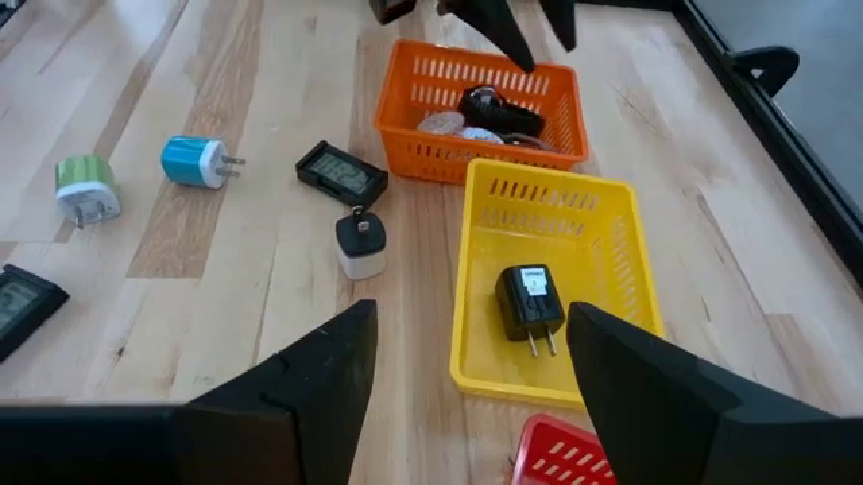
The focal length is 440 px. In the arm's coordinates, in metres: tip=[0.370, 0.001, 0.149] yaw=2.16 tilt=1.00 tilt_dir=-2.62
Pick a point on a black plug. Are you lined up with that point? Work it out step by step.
Black plug: pixel (530, 303)
Where the gripper would land, going straight down: (418, 452)
Offset right in the image ~ 0.062 m
Offset up in the image ~ 0.078 m
Image right, in the arm's axes = (cos(yaw), sin(yaw)) = (cos(2.16), sin(2.16)) = (-0.556, 0.831)
Image up, in the arm's axes = (-sin(yaw), cos(yaw)) = (-0.831, -0.556)
Move = offset right * image right + offset up * image up = 0.062 * (-0.556, 0.831) + 0.078 * (-0.831, -0.556) = (-0.099, 0.008) m
Target = tip + move = (0.370, 0.001) + (-0.099, 0.008) = (0.271, 0.009) m
Length of the move = sqrt((-0.099)**2 + 0.008**2) = 0.099 m
Lined up (within 0.02 m)? 0.099 >= 0.02, so no
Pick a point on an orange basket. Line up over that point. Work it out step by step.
Orange basket: pixel (480, 115)
Where the gripper would land, going straight down: (418, 452)
Offset right in the image ~ 0.041 m
Offset up in the image ~ 0.250 m
Image right, in the arm's axes = (cos(yaw), sin(yaw)) = (cos(2.16), sin(2.16)) = (-0.556, 0.831)
Image up, in the arm's axes = (-sin(yaw), cos(yaw)) = (-0.831, -0.556)
Move = offset right * image right + offset up * image up = 0.041 * (-0.556, 0.831) + 0.250 * (-0.831, -0.556) = (-0.231, -0.105) m
Target = tip + move = (0.370, 0.001) + (-0.231, -0.105) = (0.139, -0.104) m
Length of the move = sqrt((-0.231)**2 + (-0.105)**2) = 0.254 m
Already lined up (within 0.02 m)? 0.254 >= 0.02, so no
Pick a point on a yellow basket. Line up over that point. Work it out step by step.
Yellow basket: pixel (593, 243)
Where the gripper would land, going straight down: (418, 452)
Offset right in the image ~ 0.124 m
Offset up in the image ~ 0.143 m
Image right, in the arm's axes = (cos(yaw), sin(yaw)) = (cos(2.16), sin(2.16)) = (-0.556, 0.831)
Image up, in the arm's axes = (-sin(yaw), cos(yaw)) = (-0.831, -0.556)
Move = offset right * image right + offset up * image up = 0.124 * (-0.556, 0.831) + 0.143 * (-0.831, -0.556) = (-0.188, 0.024) m
Target = tip + move = (0.370, 0.001) + (-0.188, 0.024) = (0.182, 0.025) m
Length of the move = sqrt((-0.188)**2 + 0.024**2) = 0.190 m
Already lined up (within 0.02 m)? 0.190 >= 0.02, so no
